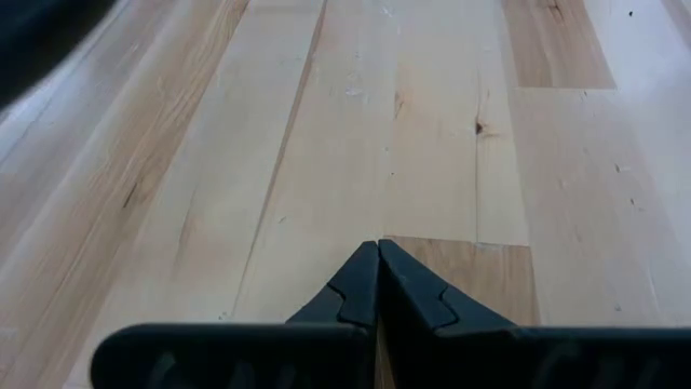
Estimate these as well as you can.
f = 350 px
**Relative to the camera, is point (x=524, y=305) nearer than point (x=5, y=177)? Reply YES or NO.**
YES

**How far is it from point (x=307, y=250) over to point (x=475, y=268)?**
Looks like 5.2cm.

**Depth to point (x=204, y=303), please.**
Its depth is about 10.5cm.

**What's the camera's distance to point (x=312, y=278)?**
Point (x=312, y=278) sits about 10.6cm away.

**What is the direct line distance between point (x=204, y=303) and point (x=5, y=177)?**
Somewhere around 10.3cm.

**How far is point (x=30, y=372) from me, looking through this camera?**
Close to 9.9cm.

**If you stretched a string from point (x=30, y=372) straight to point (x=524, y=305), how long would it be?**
It comes to 14.2cm.

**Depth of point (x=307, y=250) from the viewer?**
Around 11.1cm.

